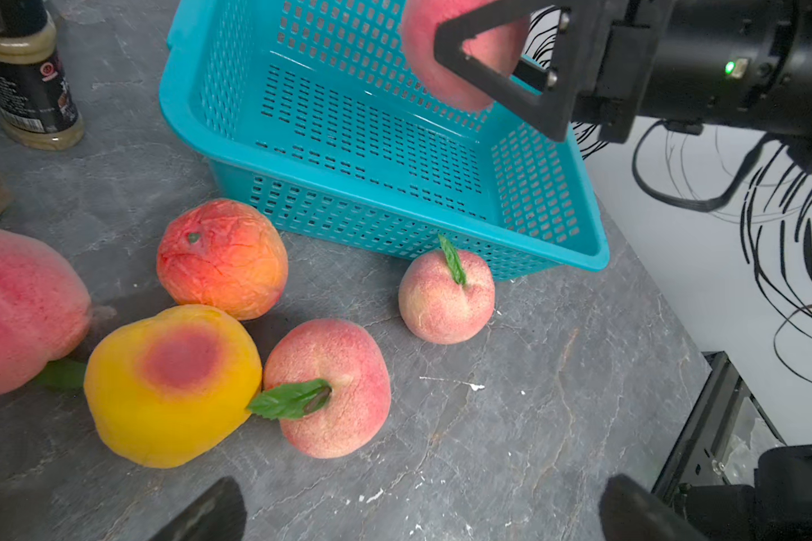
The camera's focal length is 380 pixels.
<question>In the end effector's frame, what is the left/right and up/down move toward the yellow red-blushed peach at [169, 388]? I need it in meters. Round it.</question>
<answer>0.11 left and 0.03 down</answer>
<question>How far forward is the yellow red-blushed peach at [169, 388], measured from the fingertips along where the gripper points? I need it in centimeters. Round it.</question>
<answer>7</answer>
